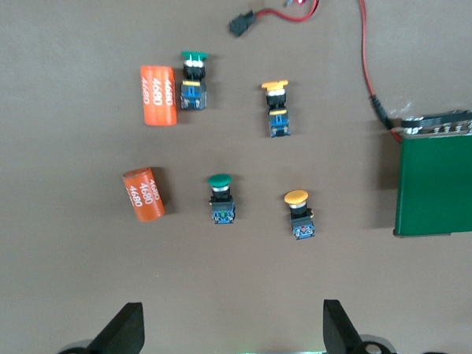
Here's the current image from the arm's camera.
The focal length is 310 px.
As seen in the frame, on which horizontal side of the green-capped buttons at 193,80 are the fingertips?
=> right
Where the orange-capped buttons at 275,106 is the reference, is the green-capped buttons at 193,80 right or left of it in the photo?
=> left
